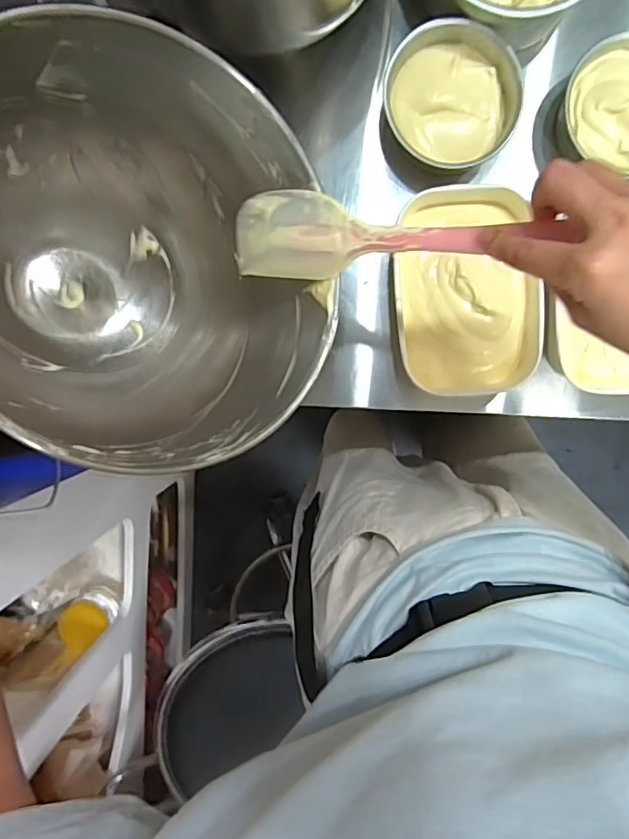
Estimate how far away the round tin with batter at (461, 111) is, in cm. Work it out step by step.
Endpoints: (452, 18), (452, 182)
True size ≈ 13.6 cm
Size in the image = 182 - 18 = 164 px
Focal length ≈ 550 px
Distance = focal length * true size / size in the image = 550 * 13.6 / 164 = 45.6 cm
